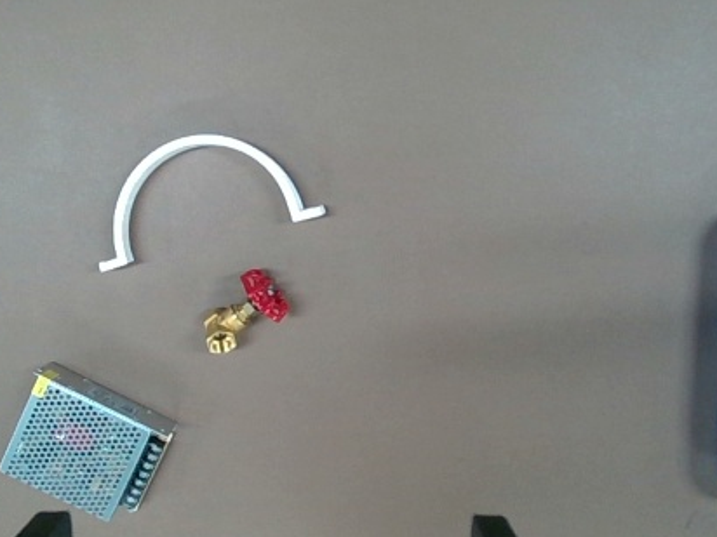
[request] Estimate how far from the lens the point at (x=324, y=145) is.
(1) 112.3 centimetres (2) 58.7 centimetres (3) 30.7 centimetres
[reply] 2
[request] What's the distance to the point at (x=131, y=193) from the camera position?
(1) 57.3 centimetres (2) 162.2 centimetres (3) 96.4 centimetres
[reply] 1
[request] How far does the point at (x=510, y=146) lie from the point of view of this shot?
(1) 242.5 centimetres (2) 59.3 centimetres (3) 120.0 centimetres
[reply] 2
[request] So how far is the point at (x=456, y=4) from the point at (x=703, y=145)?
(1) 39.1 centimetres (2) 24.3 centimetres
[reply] 2
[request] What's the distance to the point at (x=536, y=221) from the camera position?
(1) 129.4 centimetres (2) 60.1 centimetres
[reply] 2
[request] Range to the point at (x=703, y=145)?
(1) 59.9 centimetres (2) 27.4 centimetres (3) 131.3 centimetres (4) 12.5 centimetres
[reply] 1
